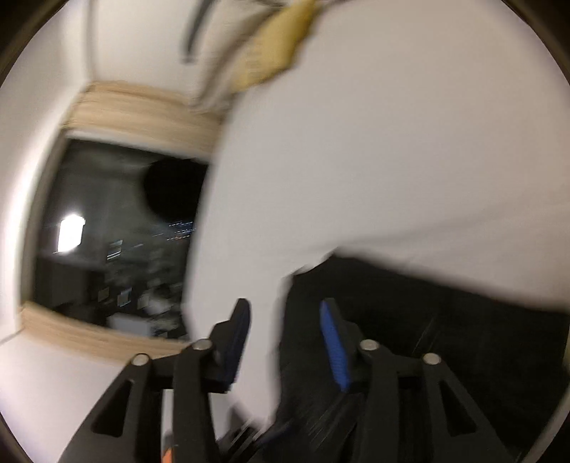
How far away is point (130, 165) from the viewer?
1.840 meters

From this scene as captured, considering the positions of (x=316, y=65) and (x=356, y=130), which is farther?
(x=316, y=65)

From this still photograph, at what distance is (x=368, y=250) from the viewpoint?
163 millimetres

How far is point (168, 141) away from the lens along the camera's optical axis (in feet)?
5.772

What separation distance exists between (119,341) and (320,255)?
1.827 m

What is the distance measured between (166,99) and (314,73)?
2287 millimetres

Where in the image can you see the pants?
[427, 320]

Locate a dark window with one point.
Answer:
(118,232)

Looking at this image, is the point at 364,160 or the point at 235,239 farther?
the point at 235,239

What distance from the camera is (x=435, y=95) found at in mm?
117

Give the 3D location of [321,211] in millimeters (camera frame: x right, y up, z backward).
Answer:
(40, 35, -225)

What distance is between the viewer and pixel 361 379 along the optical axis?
0.058 meters

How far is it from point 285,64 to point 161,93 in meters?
2.140

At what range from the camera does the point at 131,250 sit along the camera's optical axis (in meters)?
1.981

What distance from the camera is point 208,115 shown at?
76.53 inches

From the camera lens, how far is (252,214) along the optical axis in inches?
15.63

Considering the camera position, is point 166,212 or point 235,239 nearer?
point 235,239

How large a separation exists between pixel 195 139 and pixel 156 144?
0.403 m

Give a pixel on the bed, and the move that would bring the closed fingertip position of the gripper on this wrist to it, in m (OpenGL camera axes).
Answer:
[392, 160], offset (0.089, 0.106, -0.026)

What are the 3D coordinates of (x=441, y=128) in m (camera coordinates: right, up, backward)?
(0.119, 0.087, -0.114)
